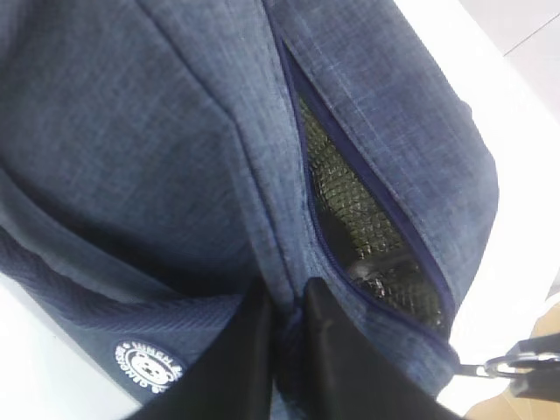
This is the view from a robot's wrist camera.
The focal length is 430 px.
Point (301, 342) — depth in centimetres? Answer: 10
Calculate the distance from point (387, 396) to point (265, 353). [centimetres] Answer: 3
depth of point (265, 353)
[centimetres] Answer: 8
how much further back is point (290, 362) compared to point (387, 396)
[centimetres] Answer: 3
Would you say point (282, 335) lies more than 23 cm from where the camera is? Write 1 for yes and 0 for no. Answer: 0
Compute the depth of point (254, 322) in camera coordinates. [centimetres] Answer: 9
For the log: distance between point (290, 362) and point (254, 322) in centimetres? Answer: 2
